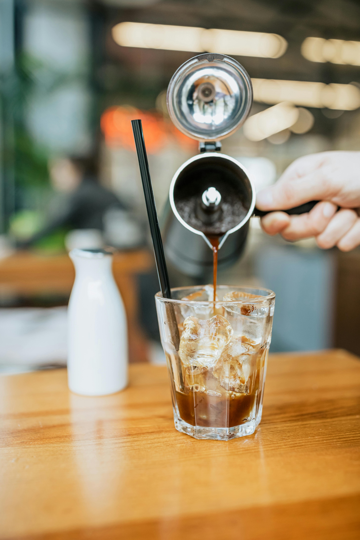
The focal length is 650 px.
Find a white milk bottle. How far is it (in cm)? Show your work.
Location: (95, 327)
Edge pixels: (92, 250), (99, 395)
Size in pixels = sqrt((99 - 92)^2 + (395 - 250)^2) = 145 px
Actual size ≈ 11.0 cm
Depth = focal length * actual size / size in pixels = 650 * 11.0 / 145 = 49.3 cm
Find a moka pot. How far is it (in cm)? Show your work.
Location: (209, 172)
Edge pixels: (202, 275), (212, 53)
Size in pixels = sqrt((212 - 202)^2 + (275 - 53)^2) = 222 px
Actual size ≈ 15.7 cm
Depth = focal length * actual size / size in pixels = 650 * 15.7 / 222 = 46.0 cm
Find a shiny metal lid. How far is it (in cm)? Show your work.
Location: (209, 96)
Edge pixels: (182, 132), (235, 61)
Size in pixels = sqrt((235 - 182)^2 + (132 - 61)^2) = 89 px
Actual size ≈ 6.3 cm
Depth = focal length * actual size / size in pixels = 650 * 6.3 / 89 = 46.0 cm
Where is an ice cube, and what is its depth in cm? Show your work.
Location: (237, 364)
Edge pixels: (231, 391), (244, 336)
Size in pixels = sqrt((244 - 231)^2 + (391 - 336)^2) = 57 px
Actual size ≈ 3.6 cm
Depth = focal length * actual size / size in pixels = 650 * 3.6 / 57 = 41.1 cm
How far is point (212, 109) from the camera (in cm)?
46.1
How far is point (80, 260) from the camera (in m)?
0.497
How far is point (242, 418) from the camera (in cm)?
41.8
